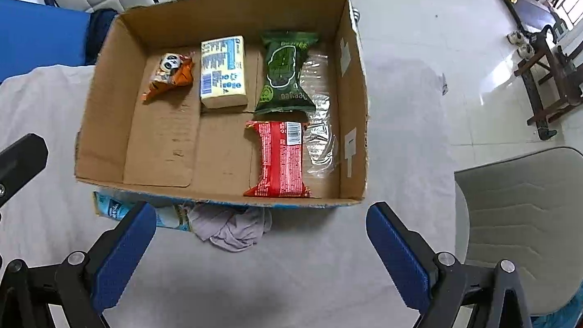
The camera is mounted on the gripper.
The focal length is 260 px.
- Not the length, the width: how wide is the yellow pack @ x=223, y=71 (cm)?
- 5.9cm
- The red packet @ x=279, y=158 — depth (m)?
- 0.294m
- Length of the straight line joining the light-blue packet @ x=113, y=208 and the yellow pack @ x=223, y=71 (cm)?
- 24.9cm
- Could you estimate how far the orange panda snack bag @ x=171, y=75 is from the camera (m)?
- 0.318m
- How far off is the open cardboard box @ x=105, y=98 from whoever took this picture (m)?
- 0.299m
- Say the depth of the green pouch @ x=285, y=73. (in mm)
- 306mm
